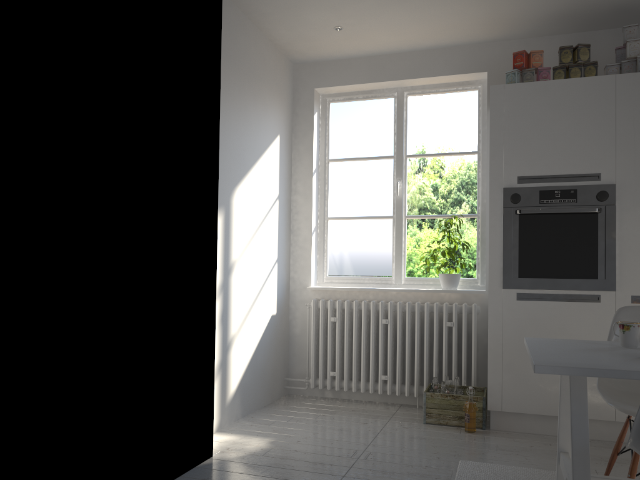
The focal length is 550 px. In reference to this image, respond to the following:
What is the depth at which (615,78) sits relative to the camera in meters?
3.17

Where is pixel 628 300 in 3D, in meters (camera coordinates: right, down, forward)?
(1.73, 0.22, 3.11)

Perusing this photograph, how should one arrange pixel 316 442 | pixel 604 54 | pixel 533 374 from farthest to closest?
pixel 604 54
pixel 533 374
pixel 316 442

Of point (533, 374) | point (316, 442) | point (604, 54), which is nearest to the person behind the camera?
point (316, 442)

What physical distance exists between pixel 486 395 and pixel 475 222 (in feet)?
30.4

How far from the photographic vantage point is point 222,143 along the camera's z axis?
3270 mm

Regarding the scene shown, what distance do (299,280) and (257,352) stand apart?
755mm

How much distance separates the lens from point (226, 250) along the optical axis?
10.9 ft

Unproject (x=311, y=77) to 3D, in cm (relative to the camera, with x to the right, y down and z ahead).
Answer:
(-7, -143, 431)

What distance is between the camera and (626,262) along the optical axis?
3.12 metres

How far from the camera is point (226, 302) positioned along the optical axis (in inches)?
131

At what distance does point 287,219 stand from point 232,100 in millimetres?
1125

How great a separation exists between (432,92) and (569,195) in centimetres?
144

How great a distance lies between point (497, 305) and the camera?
10.9ft

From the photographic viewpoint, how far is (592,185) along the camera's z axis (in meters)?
3.18

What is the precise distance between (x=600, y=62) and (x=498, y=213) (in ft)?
4.35

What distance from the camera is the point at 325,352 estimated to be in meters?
4.13

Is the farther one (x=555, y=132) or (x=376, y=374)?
(x=376, y=374)

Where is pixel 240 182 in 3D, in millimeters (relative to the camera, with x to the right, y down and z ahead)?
(-499, -502, 3497)

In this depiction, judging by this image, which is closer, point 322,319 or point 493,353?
point 493,353

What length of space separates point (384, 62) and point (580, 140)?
62.4 inches

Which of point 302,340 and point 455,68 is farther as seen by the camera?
point 302,340

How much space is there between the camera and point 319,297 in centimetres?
423
